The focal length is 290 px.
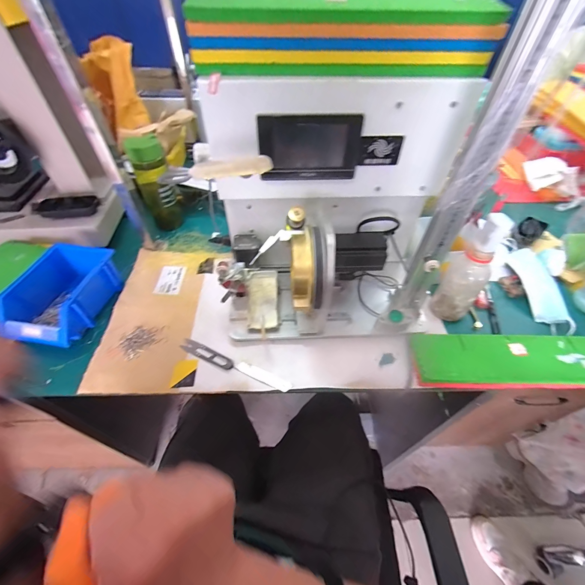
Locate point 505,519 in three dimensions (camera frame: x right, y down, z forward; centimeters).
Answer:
(67.9, 72.3, 91.9)

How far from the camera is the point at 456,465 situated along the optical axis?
3.284ft

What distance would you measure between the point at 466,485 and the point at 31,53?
61.88 inches

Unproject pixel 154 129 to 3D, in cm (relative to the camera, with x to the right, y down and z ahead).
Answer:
(-36.3, -43.1, 76.2)

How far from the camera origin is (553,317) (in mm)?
529

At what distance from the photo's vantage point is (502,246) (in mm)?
658

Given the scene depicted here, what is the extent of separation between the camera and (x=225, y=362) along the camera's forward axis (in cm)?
47.5

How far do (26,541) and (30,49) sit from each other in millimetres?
743

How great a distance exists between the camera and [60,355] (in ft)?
1.577

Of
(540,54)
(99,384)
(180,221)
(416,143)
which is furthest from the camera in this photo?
(180,221)

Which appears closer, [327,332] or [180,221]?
[327,332]

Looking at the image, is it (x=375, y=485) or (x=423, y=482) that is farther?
(x=423, y=482)

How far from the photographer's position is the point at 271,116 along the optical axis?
1.195 ft

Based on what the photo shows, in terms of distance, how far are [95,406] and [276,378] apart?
39.4cm

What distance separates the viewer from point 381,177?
433 mm

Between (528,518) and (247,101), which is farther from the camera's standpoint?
(528,518)

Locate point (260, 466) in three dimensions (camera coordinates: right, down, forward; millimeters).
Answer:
(-64, 350, 582)

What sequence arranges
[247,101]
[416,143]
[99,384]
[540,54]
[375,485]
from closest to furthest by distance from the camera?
[540,54] → [247,101] → [416,143] → [99,384] → [375,485]

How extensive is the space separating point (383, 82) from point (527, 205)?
752 mm

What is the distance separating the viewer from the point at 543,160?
86.8cm

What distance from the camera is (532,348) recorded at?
476 mm

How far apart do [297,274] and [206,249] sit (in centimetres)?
36.5

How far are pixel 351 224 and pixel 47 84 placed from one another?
2.121ft
